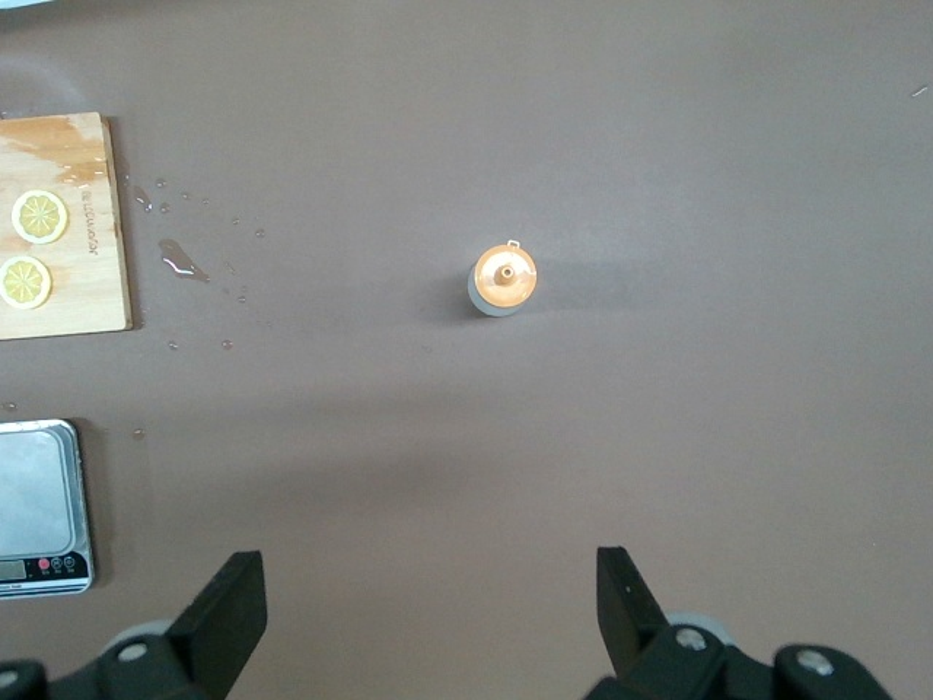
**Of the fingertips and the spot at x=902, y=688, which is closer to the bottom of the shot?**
The spot at x=902, y=688

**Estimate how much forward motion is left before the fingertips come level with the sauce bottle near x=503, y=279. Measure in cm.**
About 32 centimeters

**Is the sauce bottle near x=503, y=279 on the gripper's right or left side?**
Right

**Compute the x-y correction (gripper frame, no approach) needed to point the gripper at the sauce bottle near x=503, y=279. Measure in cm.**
4 centimeters right, then 8 centimeters up

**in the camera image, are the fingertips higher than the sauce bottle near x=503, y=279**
No

